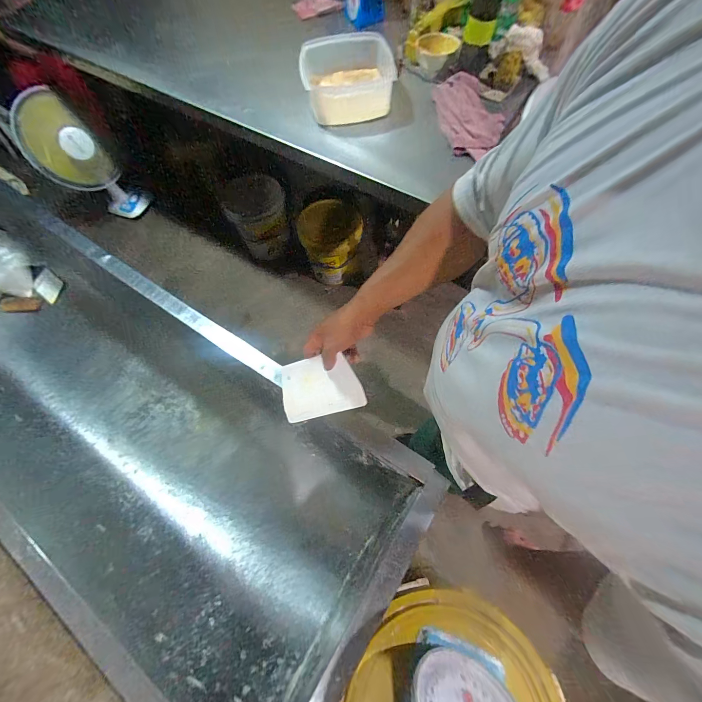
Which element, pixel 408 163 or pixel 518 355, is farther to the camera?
pixel 408 163

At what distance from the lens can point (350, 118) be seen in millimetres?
883

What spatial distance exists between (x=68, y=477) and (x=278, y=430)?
1.615 feet

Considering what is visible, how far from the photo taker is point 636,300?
16.2cm

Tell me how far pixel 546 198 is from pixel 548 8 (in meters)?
1.179

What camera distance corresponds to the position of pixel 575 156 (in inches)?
8.16

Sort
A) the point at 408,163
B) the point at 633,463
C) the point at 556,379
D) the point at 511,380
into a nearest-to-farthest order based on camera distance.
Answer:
the point at 633,463
the point at 556,379
the point at 511,380
the point at 408,163

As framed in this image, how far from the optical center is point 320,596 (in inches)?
28.26

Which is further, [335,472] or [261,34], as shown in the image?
[261,34]

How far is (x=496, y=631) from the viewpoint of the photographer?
0.655 m

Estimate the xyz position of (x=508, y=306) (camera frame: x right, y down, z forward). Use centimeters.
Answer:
(13.4, -3.8, 26.5)

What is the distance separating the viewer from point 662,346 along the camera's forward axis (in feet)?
0.487

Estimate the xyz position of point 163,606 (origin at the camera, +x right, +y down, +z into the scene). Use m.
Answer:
(-0.352, 0.480, 0.583)

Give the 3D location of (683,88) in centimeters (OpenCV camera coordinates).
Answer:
(17.3, -13.7, 16.2)

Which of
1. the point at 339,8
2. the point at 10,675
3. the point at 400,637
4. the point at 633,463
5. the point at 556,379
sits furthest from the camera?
the point at 339,8

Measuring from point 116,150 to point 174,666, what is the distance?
2.153 m

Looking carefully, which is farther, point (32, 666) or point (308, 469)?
point (308, 469)

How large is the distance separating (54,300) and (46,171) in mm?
1070

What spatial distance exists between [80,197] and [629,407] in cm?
240.0

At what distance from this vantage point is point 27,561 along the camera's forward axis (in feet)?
1.747

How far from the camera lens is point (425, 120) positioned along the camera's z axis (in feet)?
2.873

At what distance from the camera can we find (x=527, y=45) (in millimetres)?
862

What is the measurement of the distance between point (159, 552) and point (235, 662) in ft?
0.880
